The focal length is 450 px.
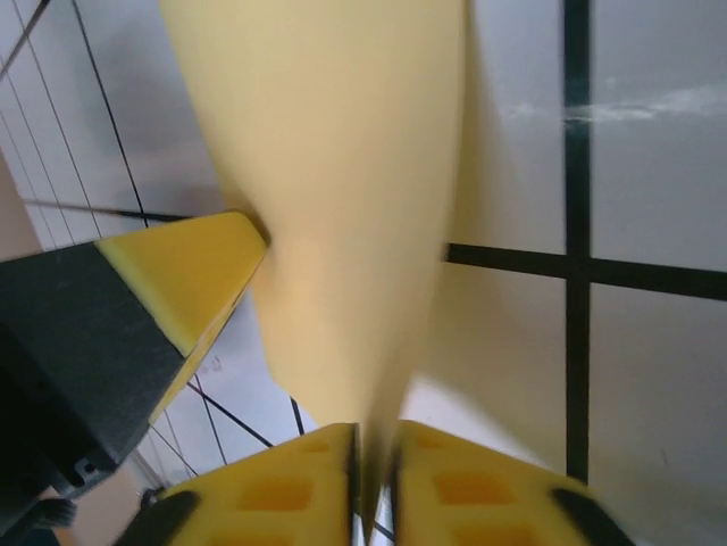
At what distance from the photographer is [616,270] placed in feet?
0.214

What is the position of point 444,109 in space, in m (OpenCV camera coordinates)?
(0.014, -0.028, 0.075)

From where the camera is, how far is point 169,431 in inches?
13.78

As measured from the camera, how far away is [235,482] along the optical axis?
66mm

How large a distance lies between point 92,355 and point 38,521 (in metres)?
0.053

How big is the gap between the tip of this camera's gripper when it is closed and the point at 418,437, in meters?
0.016

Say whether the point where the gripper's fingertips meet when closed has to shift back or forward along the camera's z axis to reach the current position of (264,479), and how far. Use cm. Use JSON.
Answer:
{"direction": "back", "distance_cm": 2.4}

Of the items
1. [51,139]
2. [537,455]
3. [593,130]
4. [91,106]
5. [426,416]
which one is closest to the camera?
[593,130]

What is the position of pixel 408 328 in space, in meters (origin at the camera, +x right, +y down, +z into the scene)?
(0.010, 0.011, 0.102)

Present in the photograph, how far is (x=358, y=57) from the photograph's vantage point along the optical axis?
8.4 centimetres

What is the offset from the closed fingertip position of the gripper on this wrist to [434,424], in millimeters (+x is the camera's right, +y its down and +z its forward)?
(15, 1, 16)

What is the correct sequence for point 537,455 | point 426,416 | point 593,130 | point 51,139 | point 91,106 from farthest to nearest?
point 51,139 → point 91,106 → point 426,416 → point 537,455 → point 593,130

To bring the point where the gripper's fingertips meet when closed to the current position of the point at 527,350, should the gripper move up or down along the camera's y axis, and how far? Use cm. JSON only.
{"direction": "up", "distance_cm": 2.1}

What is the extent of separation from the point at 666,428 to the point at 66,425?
0.131 metres

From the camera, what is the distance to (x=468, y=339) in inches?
3.57

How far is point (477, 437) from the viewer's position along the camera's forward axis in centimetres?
9.9

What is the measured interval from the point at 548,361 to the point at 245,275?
82 mm

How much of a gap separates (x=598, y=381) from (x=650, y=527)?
28mm

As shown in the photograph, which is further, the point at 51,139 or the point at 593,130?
the point at 51,139

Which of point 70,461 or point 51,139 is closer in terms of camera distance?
point 70,461

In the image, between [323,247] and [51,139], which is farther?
[51,139]

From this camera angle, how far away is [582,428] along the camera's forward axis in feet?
0.259

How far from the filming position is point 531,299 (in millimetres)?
77

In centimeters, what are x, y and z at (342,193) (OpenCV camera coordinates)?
(-0.5, -1.9, 10.1)

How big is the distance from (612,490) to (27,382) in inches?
5.20

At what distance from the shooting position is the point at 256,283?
0.150 m
